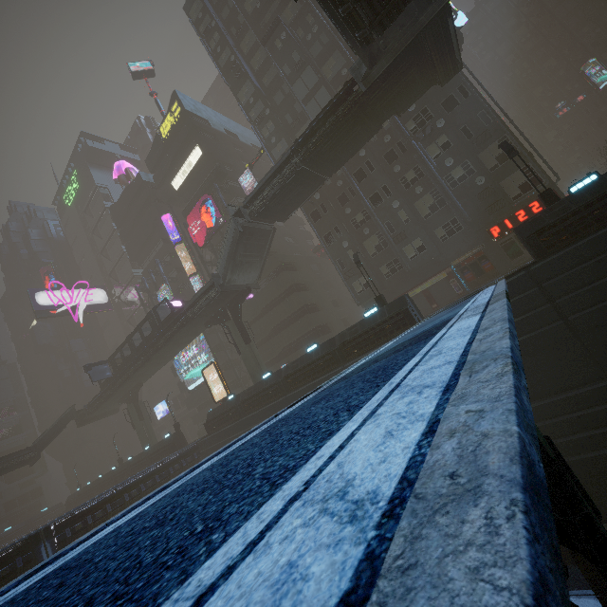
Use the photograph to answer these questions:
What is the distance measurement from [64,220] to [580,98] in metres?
117

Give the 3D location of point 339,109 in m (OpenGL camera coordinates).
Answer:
(2.37, 12.92, -20.22)

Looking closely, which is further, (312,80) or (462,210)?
(312,80)

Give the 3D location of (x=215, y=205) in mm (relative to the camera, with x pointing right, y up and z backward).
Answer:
(-11337, 12685, -39219)

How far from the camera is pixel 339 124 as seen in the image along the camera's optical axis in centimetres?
2066

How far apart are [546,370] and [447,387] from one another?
17.6 metres

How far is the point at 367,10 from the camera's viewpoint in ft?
48.2

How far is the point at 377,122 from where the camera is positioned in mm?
22484

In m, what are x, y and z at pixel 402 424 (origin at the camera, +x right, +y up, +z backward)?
(0.50, -0.60, -1.52)

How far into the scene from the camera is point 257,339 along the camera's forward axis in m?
39.8

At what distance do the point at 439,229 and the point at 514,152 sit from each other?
34.1ft

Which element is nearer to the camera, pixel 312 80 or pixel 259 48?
pixel 312 80

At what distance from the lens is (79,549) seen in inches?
118

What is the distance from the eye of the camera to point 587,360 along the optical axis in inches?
558

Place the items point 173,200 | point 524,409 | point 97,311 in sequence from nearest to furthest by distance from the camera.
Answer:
point 524,409 → point 173,200 → point 97,311

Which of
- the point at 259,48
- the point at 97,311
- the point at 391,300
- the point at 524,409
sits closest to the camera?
the point at 524,409

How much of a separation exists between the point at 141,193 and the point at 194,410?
130ft

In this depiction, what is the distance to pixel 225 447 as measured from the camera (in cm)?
529

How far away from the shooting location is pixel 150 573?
1.32 meters

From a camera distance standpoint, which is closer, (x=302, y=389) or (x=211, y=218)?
(x=302, y=389)

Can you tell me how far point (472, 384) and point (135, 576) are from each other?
5.86 feet

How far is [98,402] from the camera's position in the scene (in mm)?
44906

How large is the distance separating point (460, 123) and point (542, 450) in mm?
28925
